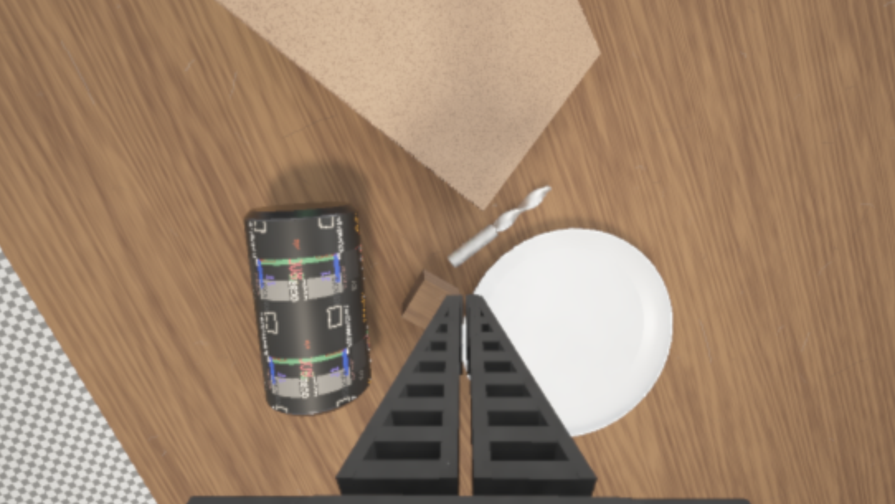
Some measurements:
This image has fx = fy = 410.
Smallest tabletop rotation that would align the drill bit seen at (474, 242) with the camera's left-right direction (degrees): 37
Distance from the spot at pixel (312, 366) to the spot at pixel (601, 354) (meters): 0.216
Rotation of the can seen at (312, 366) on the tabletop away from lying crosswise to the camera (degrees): 87
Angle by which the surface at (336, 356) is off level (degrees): 32
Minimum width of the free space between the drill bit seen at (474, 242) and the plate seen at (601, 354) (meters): 0.014
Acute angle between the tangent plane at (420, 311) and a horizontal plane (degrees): 0
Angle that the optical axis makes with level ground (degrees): 78
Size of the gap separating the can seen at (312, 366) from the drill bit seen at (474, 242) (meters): 0.061
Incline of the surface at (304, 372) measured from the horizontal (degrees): 0
